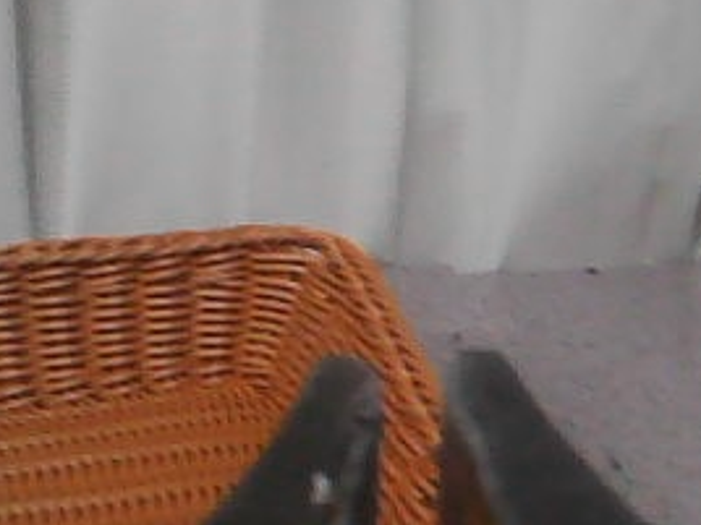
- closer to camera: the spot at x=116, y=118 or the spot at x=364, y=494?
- The spot at x=364, y=494.
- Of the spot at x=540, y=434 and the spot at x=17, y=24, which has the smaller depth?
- The spot at x=540, y=434.
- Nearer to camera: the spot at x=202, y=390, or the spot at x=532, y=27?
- The spot at x=202, y=390.
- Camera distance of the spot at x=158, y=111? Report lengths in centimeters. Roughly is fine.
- 62 centimetres.
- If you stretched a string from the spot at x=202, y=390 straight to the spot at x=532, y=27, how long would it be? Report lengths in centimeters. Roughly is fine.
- 24 centimetres.
